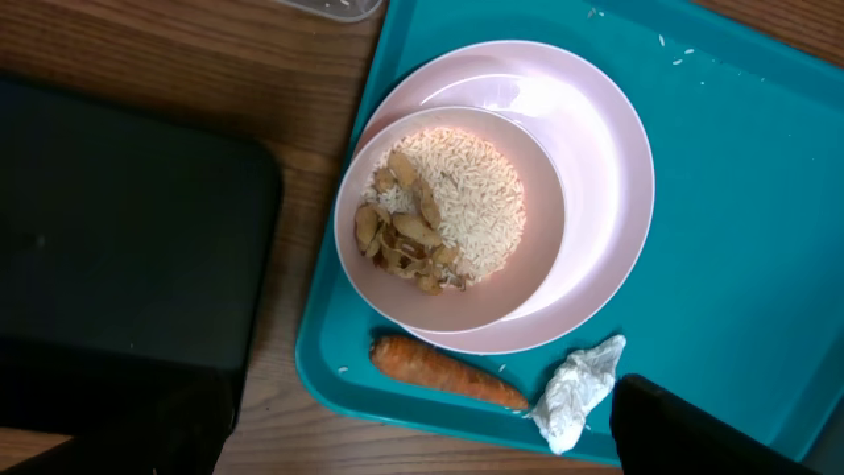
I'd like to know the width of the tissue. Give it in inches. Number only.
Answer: 1.5
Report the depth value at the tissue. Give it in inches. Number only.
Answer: 11.6
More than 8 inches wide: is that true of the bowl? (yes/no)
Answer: No
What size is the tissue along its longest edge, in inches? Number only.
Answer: 3.4
